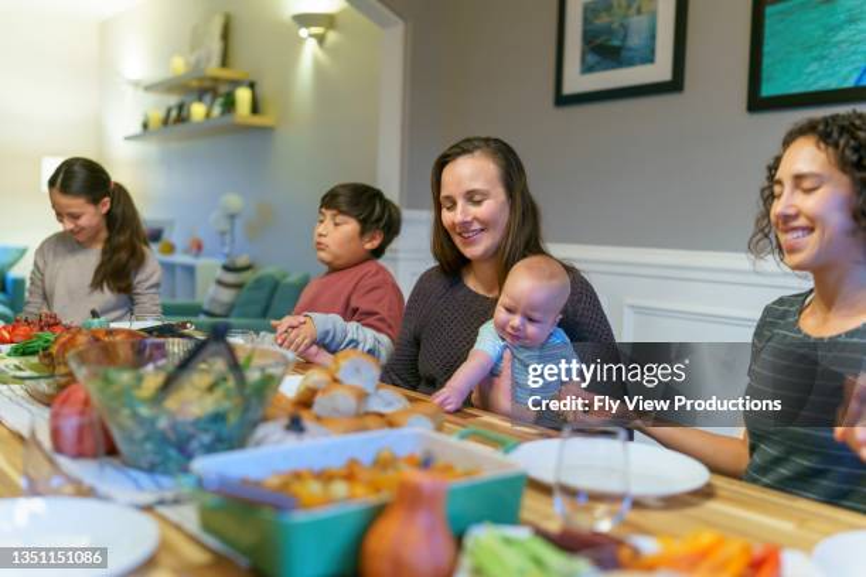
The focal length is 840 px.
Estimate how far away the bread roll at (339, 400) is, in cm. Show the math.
Edges: (313, 400), (366, 400)
Physical size ≈ 7.1 cm
Size in the image = 366 − 313 = 53 px
Distance = focal length × physical size ÷ size in the image = 840 × 7.1 ÷ 53 = 112.5 cm
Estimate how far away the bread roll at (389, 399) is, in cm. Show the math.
Edges: (367, 399), (408, 405)
Physical size ≈ 5.8 cm
Size in the image = √((408 − 367)² + (405 − 399)²) = 41 px
Distance = focal length × physical size ÷ size in the image = 840 × 5.8 ÷ 41 = 118.8 cm
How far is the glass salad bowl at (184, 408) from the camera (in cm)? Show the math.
Edges: (69, 364), (289, 364)
Physical size ≈ 24.5 cm
Size in the image = 289 − 69 = 220 px
Distance = focal length × physical size ÷ size in the image = 840 × 24.5 ÷ 220 = 93.5 cm
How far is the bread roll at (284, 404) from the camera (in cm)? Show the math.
Edges: (265, 413), (299, 413)
Physical size ≈ 4.6 cm
Size in the image = 299 − 265 = 34 px
Distance = focal length × physical size ÷ size in the image = 840 × 4.6 ÷ 34 = 113.6 cm
